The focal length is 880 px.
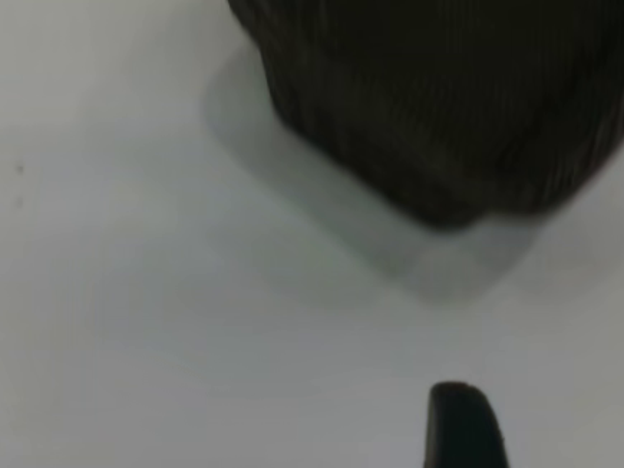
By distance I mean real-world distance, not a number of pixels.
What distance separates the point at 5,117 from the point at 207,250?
0.458 ft

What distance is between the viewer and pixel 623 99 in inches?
16.63

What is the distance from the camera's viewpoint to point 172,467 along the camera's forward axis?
420 millimetres

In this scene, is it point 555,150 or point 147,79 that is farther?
point 147,79

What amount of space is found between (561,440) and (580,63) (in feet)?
0.76

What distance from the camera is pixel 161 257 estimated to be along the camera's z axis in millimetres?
470

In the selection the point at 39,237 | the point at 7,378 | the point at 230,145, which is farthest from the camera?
the point at 230,145

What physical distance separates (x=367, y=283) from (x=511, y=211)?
111 mm

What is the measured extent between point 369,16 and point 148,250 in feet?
0.64

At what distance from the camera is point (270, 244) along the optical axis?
0.48m

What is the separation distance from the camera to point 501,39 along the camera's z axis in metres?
0.54

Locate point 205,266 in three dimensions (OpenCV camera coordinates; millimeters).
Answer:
(-57, 17, 471)

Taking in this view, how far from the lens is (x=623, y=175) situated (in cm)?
53.2

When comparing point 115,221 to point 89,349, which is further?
point 115,221

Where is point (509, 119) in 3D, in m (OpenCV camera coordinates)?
(0.115, -0.067, 0.514)

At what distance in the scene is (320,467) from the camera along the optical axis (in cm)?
42.9

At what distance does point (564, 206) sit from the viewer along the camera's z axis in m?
0.40

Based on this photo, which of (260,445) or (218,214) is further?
(218,214)

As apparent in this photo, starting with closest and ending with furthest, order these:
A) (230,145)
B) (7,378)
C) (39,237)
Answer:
1. (7,378)
2. (39,237)
3. (230,145)

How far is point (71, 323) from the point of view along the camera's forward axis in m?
0.45

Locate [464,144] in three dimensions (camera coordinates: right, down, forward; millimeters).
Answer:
(87, -51, 502)

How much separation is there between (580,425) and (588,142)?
0.15 m

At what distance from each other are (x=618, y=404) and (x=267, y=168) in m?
0.23
